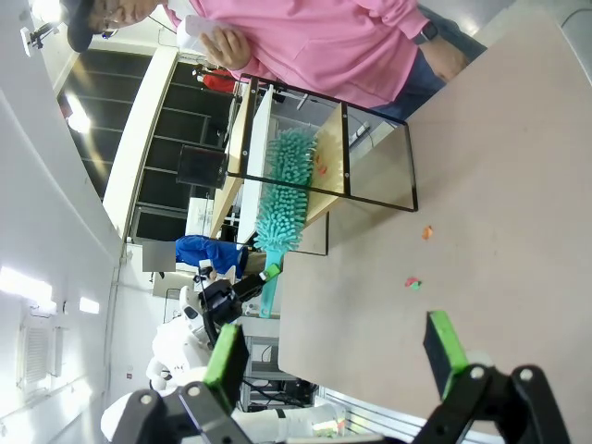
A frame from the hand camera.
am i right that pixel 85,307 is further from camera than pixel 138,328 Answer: no
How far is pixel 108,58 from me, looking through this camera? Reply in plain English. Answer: Roughly 16.2 ft from the viewpoint.
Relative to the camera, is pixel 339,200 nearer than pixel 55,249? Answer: yes
